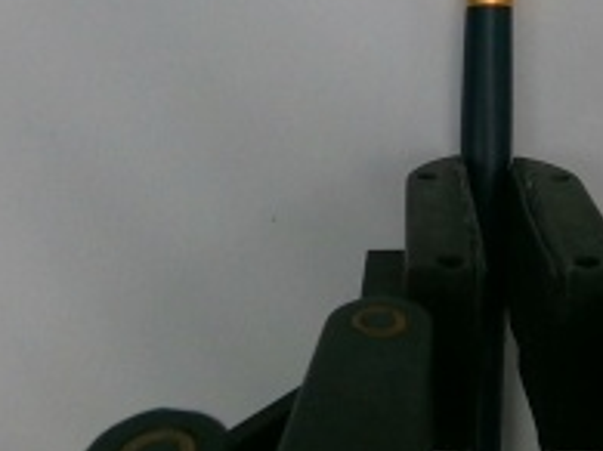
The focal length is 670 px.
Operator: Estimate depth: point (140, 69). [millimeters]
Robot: Around 116 mm.
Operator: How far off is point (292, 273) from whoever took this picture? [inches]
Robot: Around 4 in.
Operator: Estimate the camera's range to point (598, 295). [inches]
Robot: Around 3 in.
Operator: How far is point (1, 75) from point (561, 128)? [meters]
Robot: Around 0.09 m.
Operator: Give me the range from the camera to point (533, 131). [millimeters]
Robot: Around 100 mm.
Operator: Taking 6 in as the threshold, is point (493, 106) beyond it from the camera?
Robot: No.
